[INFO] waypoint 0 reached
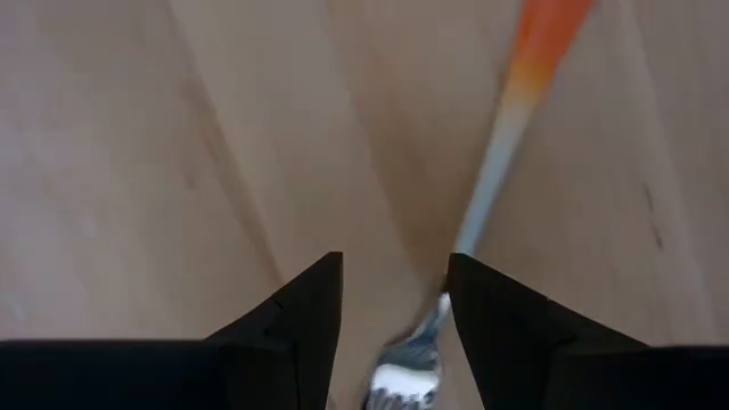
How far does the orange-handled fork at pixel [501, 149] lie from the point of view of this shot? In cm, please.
Estimated at 12.9 cm.

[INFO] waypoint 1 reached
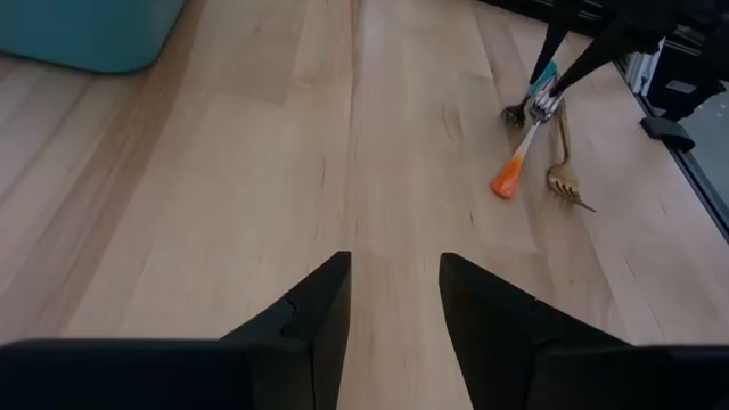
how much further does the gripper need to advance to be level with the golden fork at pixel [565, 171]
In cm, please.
19.6 cm along the approach axis.

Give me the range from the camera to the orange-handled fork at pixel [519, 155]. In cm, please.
29.1 cm or so.

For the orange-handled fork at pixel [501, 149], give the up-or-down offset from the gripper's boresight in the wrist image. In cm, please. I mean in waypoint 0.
Shift 3.1 cm up to line up.

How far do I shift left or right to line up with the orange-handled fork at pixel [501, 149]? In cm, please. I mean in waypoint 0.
3.7 cm right, approximately.

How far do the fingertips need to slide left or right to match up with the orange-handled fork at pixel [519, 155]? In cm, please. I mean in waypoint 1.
Maybe 10.9 cm right.

